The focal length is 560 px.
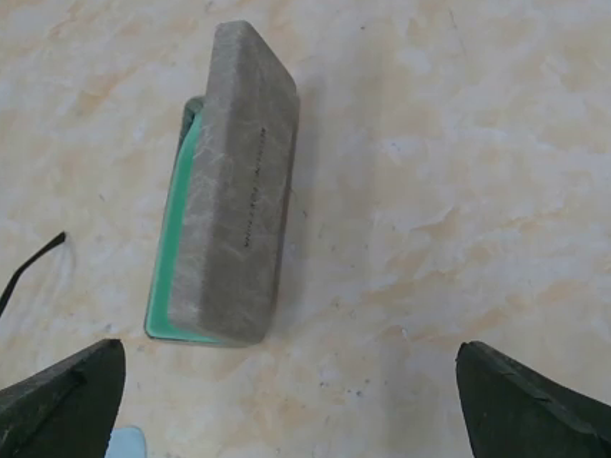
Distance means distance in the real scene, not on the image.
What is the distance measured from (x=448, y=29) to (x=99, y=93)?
0.856ft

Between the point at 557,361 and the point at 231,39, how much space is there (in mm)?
223

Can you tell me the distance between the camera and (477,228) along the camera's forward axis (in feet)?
0.966

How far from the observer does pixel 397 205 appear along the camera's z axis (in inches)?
12.42

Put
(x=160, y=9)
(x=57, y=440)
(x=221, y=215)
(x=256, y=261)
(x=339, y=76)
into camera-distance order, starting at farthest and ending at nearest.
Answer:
(x=160, y=9)
(x=339, y=76)
(x=256, y=261)
(x=221, y=215)
(x=57, y=440)

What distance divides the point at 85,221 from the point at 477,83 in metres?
0.275

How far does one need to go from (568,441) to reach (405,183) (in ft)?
0.785

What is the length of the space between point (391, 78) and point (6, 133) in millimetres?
319

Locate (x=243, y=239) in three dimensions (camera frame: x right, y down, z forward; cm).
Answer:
(-3.0, 0.6, 27.8)

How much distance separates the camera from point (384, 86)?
0.344 m

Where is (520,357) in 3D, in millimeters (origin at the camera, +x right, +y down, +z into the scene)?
(103, 62, 265)

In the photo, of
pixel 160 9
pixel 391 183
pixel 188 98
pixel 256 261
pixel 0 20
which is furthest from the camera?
pixel 0 20

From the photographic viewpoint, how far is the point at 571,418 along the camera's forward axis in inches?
3.44

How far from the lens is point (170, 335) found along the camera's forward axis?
325mm

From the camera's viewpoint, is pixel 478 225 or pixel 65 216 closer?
pixel 478 225

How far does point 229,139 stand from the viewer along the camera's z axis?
0.271 meters

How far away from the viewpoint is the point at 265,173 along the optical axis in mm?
302

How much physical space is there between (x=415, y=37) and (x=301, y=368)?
209 mm

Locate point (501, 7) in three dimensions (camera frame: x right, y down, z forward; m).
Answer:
(0.114, -0.128, 0.333)

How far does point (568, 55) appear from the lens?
12.14 inches

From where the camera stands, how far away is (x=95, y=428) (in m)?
0.124

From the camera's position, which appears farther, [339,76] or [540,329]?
[339,76]

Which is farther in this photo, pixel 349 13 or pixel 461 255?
pixel 349 13
